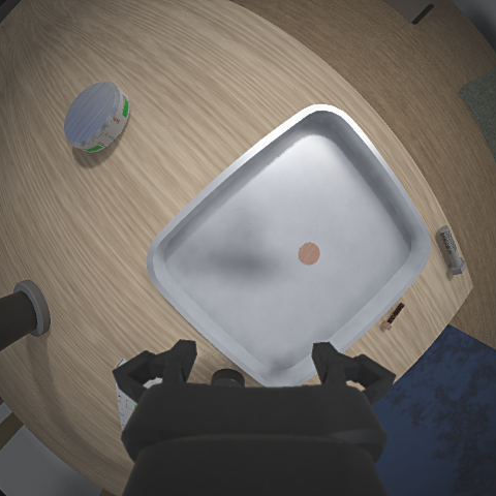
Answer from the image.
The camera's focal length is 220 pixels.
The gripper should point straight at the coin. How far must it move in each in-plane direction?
right: 0.055 meters; up: 0.034 meters
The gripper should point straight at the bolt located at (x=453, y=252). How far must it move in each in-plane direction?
right: 0.267 meters; up: 0.034 meters
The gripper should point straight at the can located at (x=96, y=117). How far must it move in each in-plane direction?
left: 0.169 meters; up: 0.187 meters
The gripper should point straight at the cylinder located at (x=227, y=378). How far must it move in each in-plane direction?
left: 0.032 meters; down: 0.103 meters
